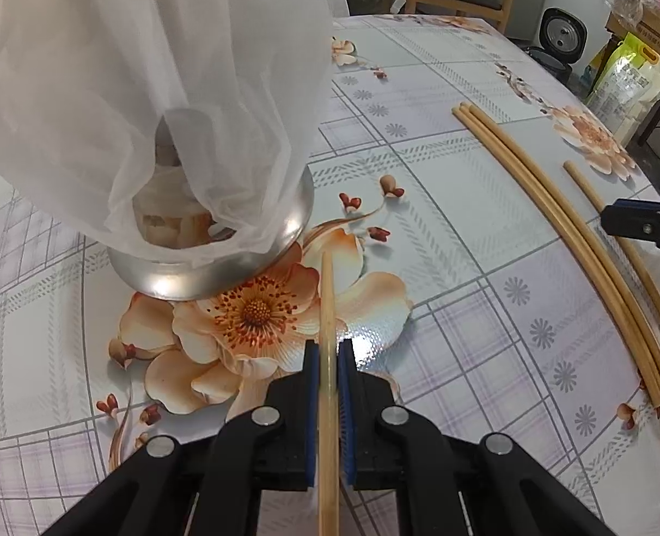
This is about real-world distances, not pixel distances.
Please determine how far apart the spot at (447, 186) and the spot at (437, 320) are.
Answer: approx 0.081 metres
What's the camera's distance to the spot at (321, 240)?
Answer: Roughly 0.157 metres from the viewpoint.
Is the spot at (437, 320) at a shallower depth than the spot at (447, 186)? Return a boolean.
Answer: True
checking depth order, the spot at (147, 367) or the spot at (292, 467) nearer the camera?
Answer: the spot at (292, 467)
